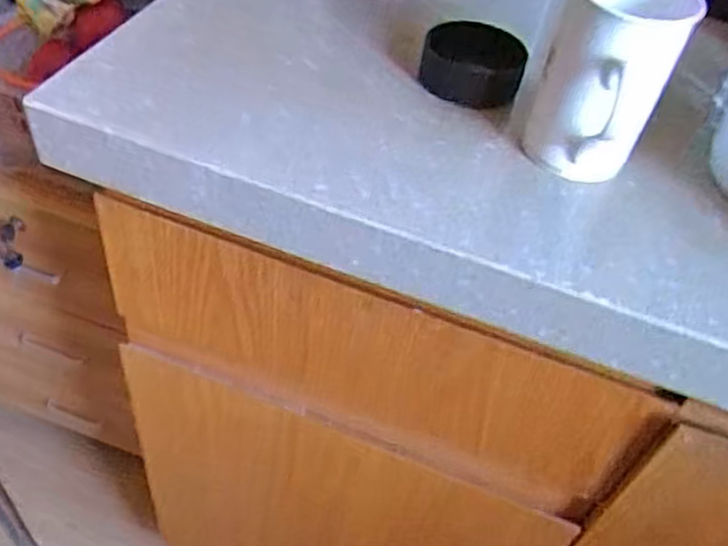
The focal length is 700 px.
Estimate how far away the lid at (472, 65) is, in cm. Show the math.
Endpoints: (419, 65), (526, 65)
True size ≈ 7.9 cm
Apparent size = 526 − 419 = 107 px
Distance = focal length × true size ÷ apparent size = 700 × 7.9 ÷ 107 = 51.7 cm
